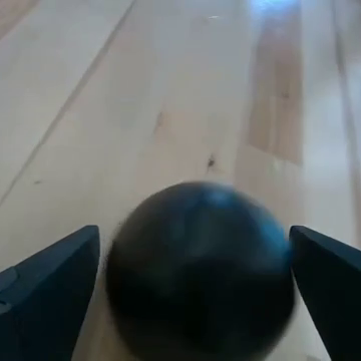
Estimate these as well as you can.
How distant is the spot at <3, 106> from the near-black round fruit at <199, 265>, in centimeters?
11.5 centimetres.
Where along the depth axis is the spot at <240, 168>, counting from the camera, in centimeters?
17.6 centimetres.
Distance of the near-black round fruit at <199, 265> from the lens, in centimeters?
8.6 centimetres.
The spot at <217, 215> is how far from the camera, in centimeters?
9.5 centimetres.
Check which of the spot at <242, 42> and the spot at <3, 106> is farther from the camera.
The spot at <242, 42>.
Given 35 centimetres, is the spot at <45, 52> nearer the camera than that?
Yes.
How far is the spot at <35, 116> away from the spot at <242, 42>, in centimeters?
16.8 centimetres.
